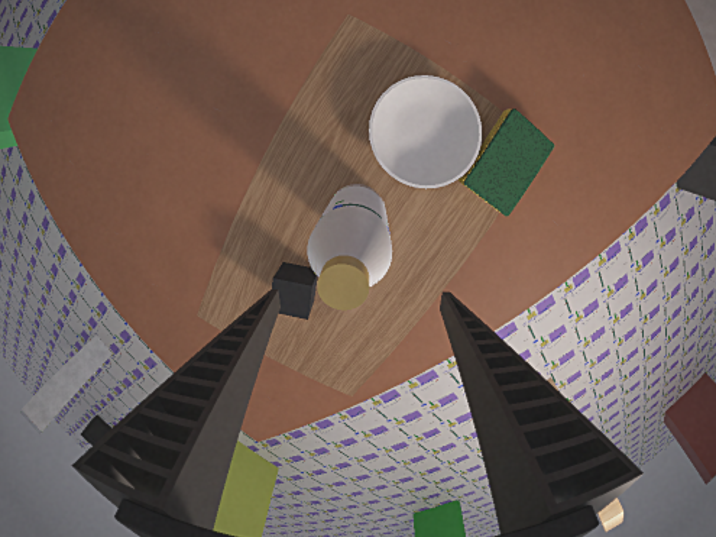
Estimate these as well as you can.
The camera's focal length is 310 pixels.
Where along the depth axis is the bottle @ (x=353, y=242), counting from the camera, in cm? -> Approximately 19.7 cm.
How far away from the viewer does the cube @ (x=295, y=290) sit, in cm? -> Approximately 33.4 cm.
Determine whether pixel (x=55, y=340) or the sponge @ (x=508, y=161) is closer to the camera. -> The sponge @ (x=508, y=161).
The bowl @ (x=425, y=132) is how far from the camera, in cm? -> Approximately 29.8 cm.
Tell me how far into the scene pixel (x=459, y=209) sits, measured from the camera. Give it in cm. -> Approximately 33.4 cm.
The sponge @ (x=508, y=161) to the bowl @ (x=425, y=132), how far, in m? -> Approximately 0.092 m.
